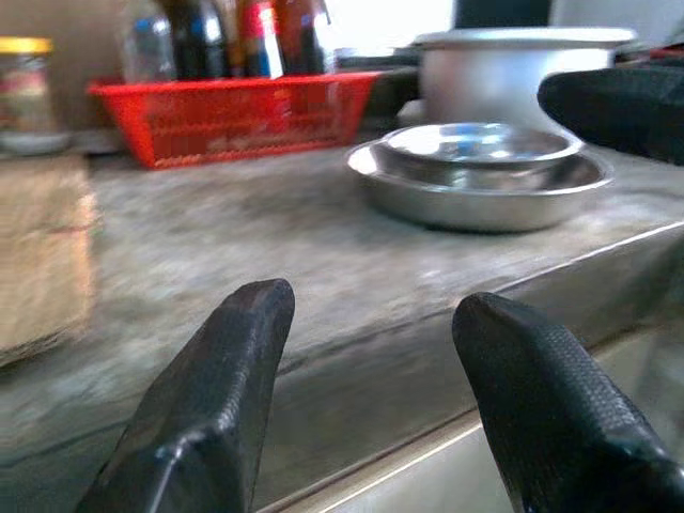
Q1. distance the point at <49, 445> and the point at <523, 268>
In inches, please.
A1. Approximately 8.9 inches

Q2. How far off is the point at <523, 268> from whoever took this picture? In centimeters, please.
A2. Approximately 24.0 centimeters

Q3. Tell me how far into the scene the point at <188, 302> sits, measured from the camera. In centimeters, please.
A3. Approximately 20.8 centimeters

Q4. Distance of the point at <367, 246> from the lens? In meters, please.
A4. Approximately 0.267 meters

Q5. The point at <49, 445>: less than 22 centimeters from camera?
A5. Yes

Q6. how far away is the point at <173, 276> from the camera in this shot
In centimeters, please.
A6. Approximately 23.4 centimeters

